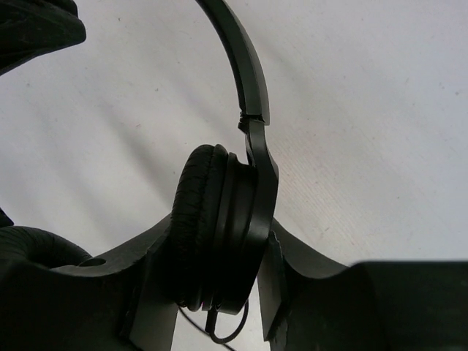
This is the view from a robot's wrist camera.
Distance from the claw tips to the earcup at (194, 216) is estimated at 51 millimeters.
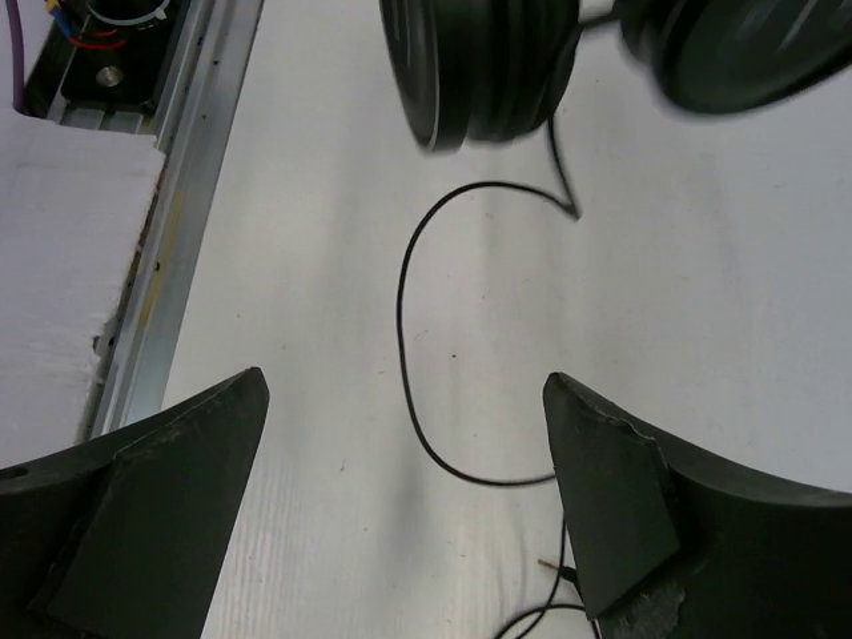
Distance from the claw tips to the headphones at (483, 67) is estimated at 84 millimeters.
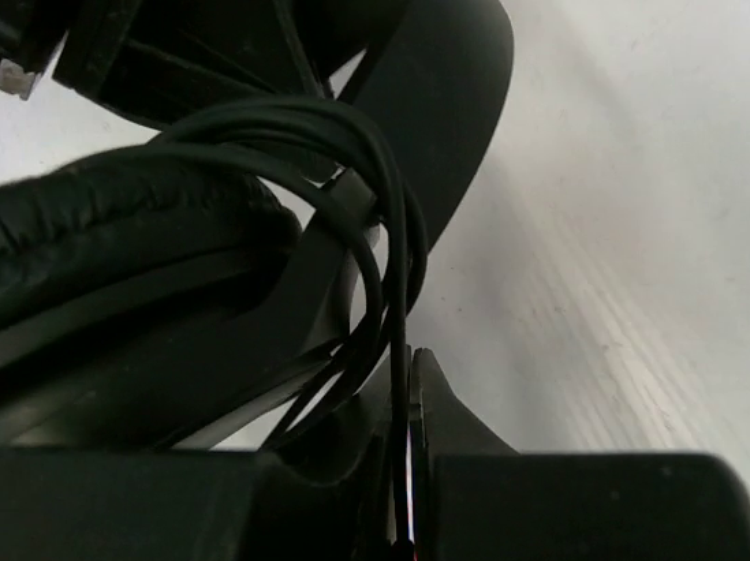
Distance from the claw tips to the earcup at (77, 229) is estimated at 91 millimeters.
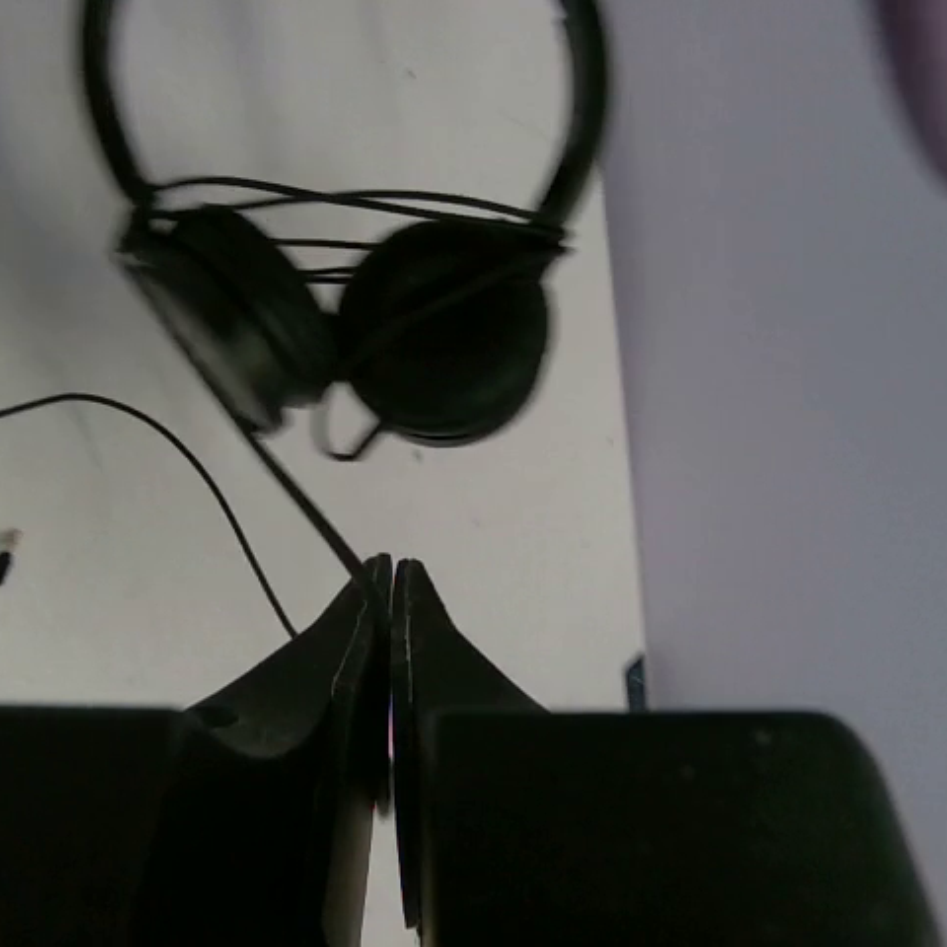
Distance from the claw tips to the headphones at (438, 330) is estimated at 99 millimeters.
